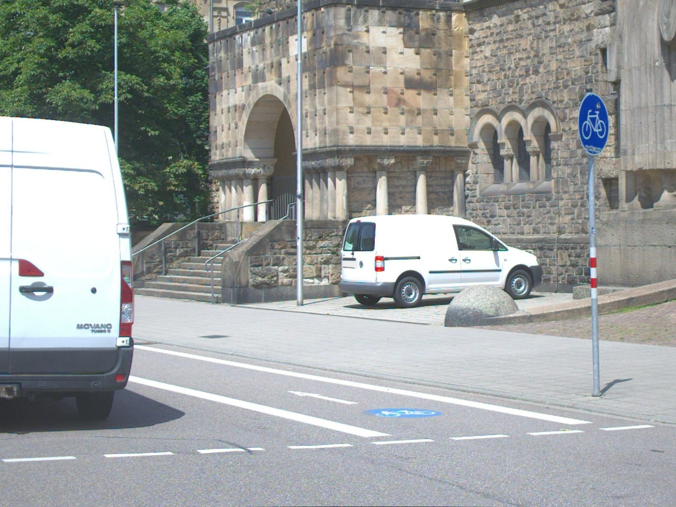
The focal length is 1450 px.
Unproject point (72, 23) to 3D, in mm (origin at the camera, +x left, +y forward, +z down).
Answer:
(8213, 44851, -7074)

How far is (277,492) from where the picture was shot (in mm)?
9035

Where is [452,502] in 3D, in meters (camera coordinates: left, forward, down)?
(-0.69, 8.76, 1.50)

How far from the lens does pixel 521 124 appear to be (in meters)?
33.2

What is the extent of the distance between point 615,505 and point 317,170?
26.2 m

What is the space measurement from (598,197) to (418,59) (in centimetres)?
582

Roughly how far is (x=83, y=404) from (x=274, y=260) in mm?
20198

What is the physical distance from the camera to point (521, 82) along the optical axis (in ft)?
109

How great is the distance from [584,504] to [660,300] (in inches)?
622

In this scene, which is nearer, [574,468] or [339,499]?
[339,499]

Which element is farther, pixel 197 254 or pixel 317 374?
pixel 197 254

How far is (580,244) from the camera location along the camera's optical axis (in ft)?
102

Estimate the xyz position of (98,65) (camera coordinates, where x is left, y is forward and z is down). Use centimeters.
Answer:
(756, 4584, -589)

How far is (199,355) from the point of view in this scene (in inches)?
818

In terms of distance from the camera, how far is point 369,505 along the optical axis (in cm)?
862

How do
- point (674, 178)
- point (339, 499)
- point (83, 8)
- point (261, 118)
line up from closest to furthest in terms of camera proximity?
point (339, 499)
point (674, 178)
point (261, 118)
point (83, 8)

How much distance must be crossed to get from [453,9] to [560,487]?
85.0 ft

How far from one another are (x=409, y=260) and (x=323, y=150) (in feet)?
21.5

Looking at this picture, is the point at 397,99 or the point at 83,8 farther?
the point at 83,8

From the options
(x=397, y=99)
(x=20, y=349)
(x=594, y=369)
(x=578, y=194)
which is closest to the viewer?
(x=20, y=349)

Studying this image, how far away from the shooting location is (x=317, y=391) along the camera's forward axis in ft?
51.0

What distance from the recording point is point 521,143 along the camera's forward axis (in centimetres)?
3346

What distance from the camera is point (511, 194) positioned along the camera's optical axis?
110 feet
